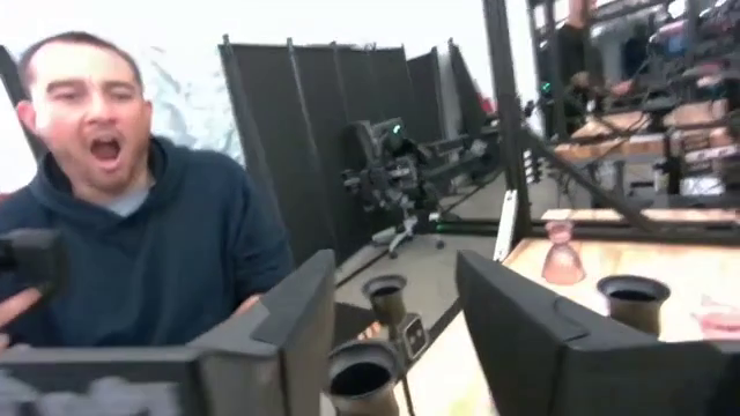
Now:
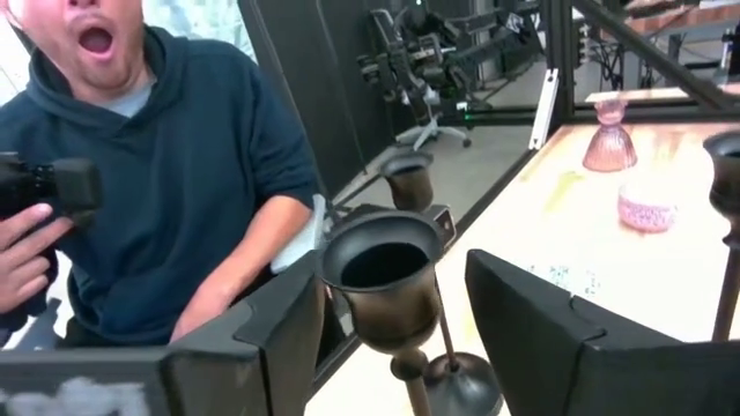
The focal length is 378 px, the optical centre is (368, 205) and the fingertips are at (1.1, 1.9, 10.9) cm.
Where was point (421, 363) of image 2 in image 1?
out of view
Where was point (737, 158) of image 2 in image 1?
[628, 300]
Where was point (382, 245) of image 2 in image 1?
[358, 364]
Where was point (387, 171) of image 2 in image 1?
[369, 291]
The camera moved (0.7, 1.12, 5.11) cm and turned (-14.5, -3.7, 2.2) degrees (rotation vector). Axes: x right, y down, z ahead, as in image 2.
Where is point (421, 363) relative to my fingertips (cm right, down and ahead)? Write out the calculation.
In image 1: out of view, so can't triangulate
Depth ≈ 12.3 cm
Right of the camera = (x - centre x) · depth / focal length = (421 - 368) · 12.3 / 378 = 1.7 cm
Down from the camera = (y - centre y) · depth / focal length = (363 - 205) · 12.3 / 378 = 5.1 cm
Offset = (right, down, depth) - fingertips = (1.7, 5.1, 12.3) - (1.1, 1.9, 10.9) = (0.6, 3.2, 1.4) cm
Would the fingertips close on that exact spot? no
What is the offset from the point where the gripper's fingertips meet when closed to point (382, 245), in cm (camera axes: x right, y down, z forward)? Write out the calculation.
In image 1: (358, 364)
Lens distortion: small
Corrected for the turn = (358, 364) rotated by (14.5, 3.7, -2.2) degrees = (386, 260)
Disparity in y = 260 - 245 = 15 px
Pixels from centre = 260 - 205 = 55 px
Depth = (focal length · move down - pixels from centre · move ahead) / disparity = (378 · 1.12 - 55 · 5.11) / 15 = (423.36 - 281.05) / 15 = 142.31 / 15 = 9.5 cm
Right of the camera = (x - centre x) · depth / focal length = (382 - 368) · 9.5 / 378 = 0.4 cm
Down from the camera = (y - centre y) · depth / focal length = (245 - 205) · 9.5 / 378 = 1.0 cm
Offset = (right, down, depth) - fingertips = (0.4, 1.0, 9.5) - (1.1, 1.9, 10.9) = (-0.7, -0.9, -1.4) cm
Would the fingertips close on that exact spot? maybe
